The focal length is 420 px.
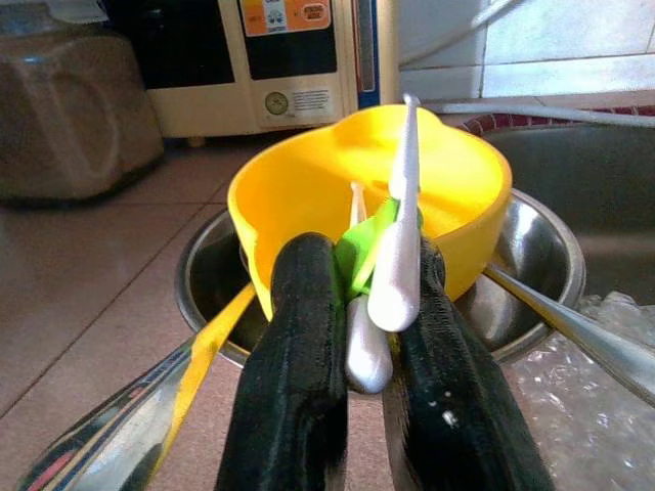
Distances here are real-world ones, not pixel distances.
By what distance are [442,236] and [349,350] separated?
7.4 cm

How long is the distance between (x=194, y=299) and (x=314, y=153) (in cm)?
9.6

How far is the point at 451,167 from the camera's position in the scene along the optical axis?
0.189 meters

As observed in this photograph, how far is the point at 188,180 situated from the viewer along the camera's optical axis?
1.109 feet

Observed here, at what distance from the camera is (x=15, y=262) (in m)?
0.258

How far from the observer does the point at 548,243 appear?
0.175 metres

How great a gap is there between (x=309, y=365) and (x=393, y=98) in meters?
0.324

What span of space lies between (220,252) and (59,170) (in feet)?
0.575

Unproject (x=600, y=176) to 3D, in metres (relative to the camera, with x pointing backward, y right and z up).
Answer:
(-0.414, 0.271, 0.069)

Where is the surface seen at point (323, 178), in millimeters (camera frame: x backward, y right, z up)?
(-214, -3, 34)

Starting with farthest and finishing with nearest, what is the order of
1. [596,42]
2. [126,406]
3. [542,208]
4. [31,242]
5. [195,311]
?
[596,42], [31,242], [542,208], [195,311], [126,406]

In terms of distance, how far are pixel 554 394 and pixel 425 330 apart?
6.8cm

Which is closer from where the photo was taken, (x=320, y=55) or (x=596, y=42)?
(x=320, y=55)

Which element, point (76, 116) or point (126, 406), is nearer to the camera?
point (126, 406)

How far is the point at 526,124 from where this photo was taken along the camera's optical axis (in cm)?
41.6

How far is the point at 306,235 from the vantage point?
0.312ft

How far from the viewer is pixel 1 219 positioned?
30.9 centimetres

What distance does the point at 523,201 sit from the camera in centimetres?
19.8

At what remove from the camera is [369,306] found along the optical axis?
6.7 centimetres

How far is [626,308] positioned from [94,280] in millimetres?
246

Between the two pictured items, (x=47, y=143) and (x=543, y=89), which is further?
(x=543, y=89)

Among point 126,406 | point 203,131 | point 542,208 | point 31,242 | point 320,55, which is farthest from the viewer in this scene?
point 203,131

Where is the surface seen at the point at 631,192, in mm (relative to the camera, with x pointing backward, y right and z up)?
(-418, 306, 53)
